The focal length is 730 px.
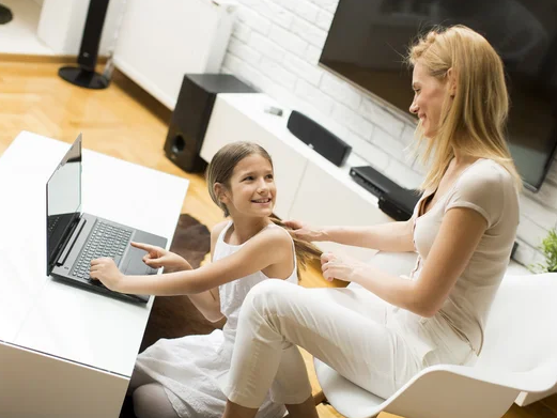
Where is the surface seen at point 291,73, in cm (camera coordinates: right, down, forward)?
(7, -70, 377)

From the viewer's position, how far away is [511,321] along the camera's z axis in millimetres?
1819

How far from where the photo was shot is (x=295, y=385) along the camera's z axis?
1.83m

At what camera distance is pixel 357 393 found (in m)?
1.68

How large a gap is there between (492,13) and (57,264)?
6.10 ft

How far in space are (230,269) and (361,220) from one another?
130 cm

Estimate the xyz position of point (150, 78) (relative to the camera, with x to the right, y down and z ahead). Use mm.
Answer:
(-748, -761, 4267)

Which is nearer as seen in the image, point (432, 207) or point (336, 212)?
point (432, 207)

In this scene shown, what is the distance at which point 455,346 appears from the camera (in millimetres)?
1689

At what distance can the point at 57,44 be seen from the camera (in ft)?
14.8

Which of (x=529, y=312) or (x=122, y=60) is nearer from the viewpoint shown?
(x=529, y=312)

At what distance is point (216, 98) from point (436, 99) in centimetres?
211

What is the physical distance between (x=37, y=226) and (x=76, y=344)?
577mm

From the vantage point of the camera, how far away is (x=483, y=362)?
1.80m

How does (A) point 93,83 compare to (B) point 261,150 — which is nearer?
(B) point 261,150

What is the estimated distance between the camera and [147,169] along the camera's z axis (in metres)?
2.70

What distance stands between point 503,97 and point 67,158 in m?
1.11

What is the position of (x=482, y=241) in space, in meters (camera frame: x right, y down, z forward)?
(0.45, 0.07, 1.62)

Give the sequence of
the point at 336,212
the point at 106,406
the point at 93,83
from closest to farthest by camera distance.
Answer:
1. the point at 106,406
2. the point at 336,212
3. the point at 93,83

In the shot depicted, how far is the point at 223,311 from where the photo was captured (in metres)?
2.04

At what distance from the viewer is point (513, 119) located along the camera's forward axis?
9.05 feet

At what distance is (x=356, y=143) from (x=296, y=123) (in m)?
0.30

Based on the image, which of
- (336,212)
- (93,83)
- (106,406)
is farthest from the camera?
(93,83)
